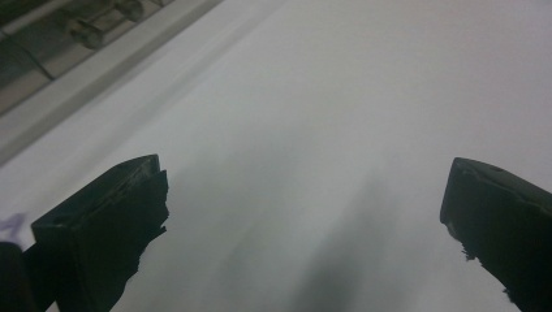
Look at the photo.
* **nearest pick (the spot at pixel <251, 267>, the spot at pixel <160, 103>):** The spot at pixel <251, 267>.
* **measured depth of the spot at pixel <205, 69>:** 184mm.
* **straight-line distance the spot at pixel <128, 109> to the spot at pixel <205, 69>:** 53mm.
* **depth of the spot at pixel <128, 109>:** 168mm.
* **true distance the spot at pixel <353, 78> to the spot at pixel <121, 212>:** 160mm.
* **the spot at pixel <353, 78> range from camera:** 184mm.
* **the spot at pixel <121, 212> depth from viewpoint:** 66mm.
